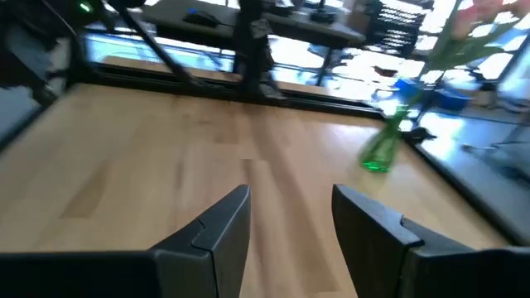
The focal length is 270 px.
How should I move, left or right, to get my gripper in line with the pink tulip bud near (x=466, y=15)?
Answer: right
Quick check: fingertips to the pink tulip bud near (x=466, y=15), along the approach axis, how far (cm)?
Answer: 33.3
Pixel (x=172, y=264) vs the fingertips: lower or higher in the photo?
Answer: lower
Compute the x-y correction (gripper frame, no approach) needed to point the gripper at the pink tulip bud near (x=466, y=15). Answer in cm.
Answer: 26.8 right and 10.3 up
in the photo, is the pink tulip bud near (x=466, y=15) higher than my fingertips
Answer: yes
